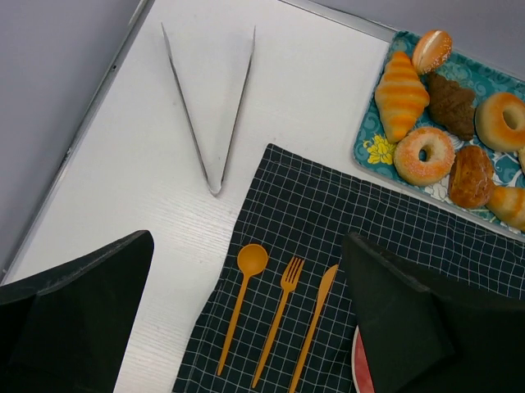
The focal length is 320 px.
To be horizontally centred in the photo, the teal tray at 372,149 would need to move left.
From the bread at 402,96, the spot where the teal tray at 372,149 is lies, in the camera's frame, 0.036 m to the left, 0.076 m down and 0.026 m forward.
